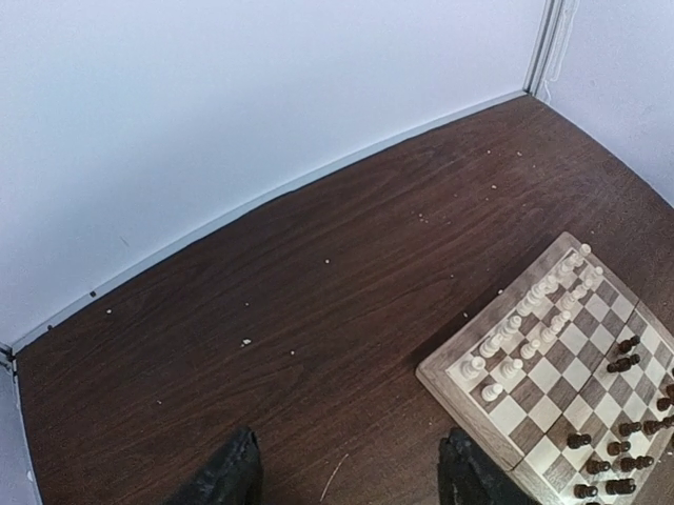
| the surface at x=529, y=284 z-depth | 0.383 m. |
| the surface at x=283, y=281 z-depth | 0.426 m. |
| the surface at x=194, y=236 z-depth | 0.472 m. |
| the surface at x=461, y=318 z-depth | 0.389 m. |
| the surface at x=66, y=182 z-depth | 0.321 m. |
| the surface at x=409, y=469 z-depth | 0.303 m. |
